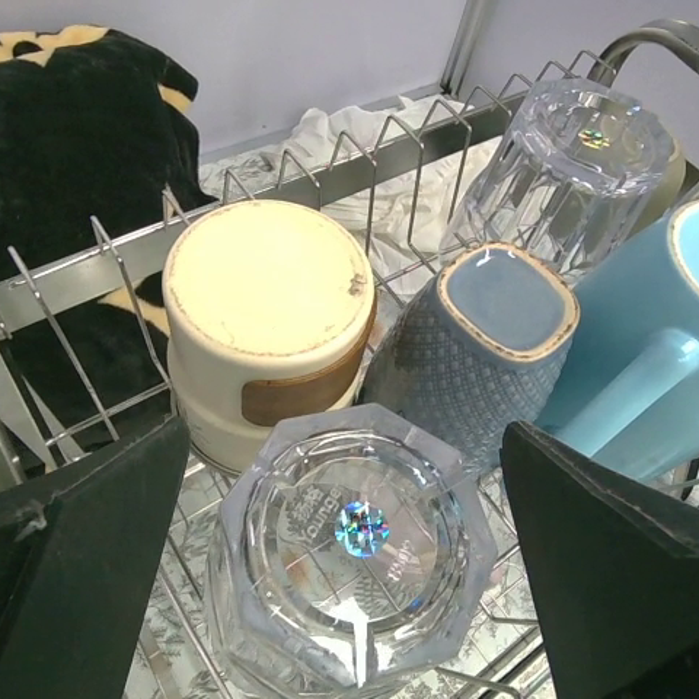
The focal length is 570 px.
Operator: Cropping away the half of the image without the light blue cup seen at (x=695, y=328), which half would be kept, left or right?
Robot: right
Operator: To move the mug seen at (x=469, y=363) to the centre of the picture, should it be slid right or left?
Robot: left
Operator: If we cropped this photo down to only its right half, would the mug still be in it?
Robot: yes
